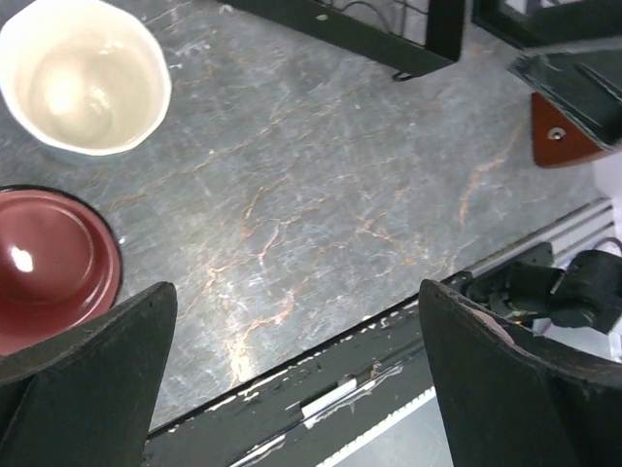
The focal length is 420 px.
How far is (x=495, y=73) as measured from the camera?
561 mm

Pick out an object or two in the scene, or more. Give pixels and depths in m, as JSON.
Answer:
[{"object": "pink cup", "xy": [18, 263], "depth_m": 0.292}]

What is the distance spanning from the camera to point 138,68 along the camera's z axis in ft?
0.828

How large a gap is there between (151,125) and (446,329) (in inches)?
7.54

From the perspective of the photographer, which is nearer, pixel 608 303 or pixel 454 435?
pixel 454 435

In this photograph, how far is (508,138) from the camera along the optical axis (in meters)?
0.583

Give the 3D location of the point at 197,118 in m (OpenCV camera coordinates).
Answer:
(-0.097, -0.099, 0.358)

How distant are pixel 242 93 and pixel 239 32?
0.054 meters

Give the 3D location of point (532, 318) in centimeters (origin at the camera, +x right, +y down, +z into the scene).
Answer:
(31.6, 12.2, 60.6)

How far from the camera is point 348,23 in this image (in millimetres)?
353

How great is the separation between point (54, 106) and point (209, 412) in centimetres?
27.9

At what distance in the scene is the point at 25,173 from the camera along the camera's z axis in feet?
0.965

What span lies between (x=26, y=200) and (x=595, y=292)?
1.797ft

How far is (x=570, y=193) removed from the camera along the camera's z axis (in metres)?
0.671

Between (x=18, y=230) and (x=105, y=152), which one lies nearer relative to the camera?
(x=105, y=152)

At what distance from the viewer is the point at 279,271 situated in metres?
0.406

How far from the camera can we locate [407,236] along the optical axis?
492mm

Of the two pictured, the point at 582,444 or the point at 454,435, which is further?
the point at 454,435
